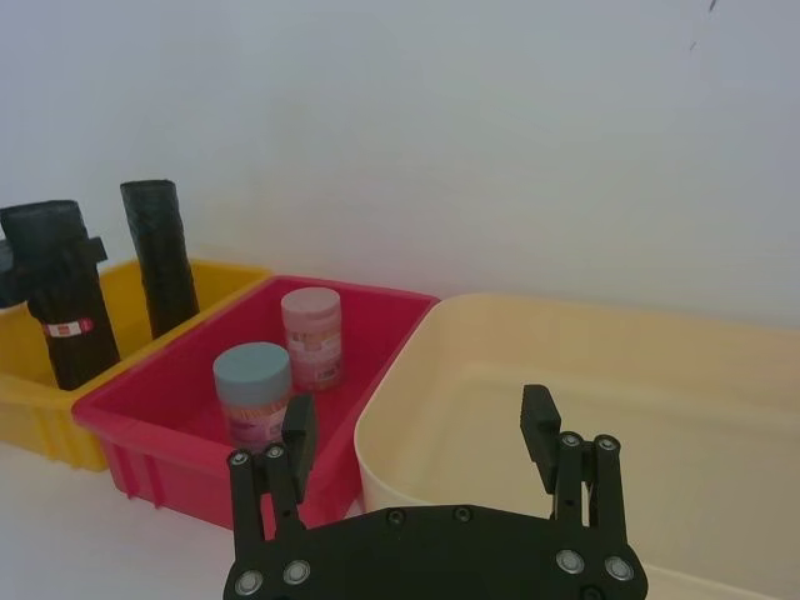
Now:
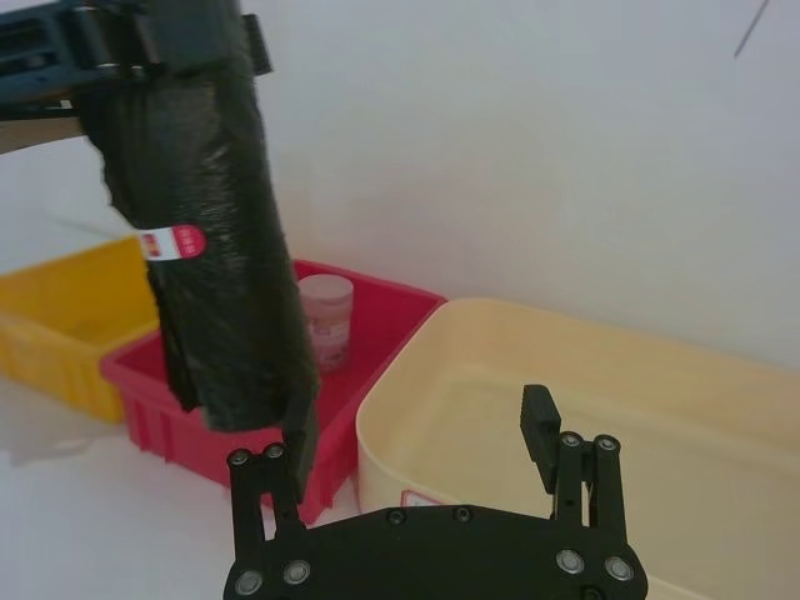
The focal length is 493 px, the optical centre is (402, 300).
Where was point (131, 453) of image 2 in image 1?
[117, 501]
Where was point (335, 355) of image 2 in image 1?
[329, 371]
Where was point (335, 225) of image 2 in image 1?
[315, 236]
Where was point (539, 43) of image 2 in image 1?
[503, 20]
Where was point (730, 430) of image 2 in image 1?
[753, 401]
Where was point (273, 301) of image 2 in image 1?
moved
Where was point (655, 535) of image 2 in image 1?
[691, 523]
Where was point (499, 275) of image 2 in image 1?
[491, 268]
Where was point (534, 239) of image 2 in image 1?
[522, 225]
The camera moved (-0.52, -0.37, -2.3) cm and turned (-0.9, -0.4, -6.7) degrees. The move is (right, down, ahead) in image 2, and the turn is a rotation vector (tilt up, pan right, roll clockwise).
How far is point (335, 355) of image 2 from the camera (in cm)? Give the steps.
Match in image 1: (329, 371)
Lens distortion: small
Corrected for the turn = (329, 371) rotated by (0.9, 0.4, 6.7) degrees = (325, 354)
Shift in x = 325 - 335 = -10 px
Pixels from centre = 325 - 402 = -77 px
Depth = (focal length · move right - pixels from centre · move ahead) / shift = (493 · (-0.52) - (-77) · (-2.3)) / (-10) = (-256.36 - 177.1) / (-10) = -433.46 / (-10) = 43.3 cm
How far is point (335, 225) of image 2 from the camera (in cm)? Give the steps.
Match in image 1: (315, 236)
Lens distortion: small
Corrected for the turn = (315, 236) rotated by (0.9, 0.4, 6.7) degrees = (327, 219)
Shift in x = 327 - 335 = -8 px, too small to triangulate
Depth ≈ 55.4 cm
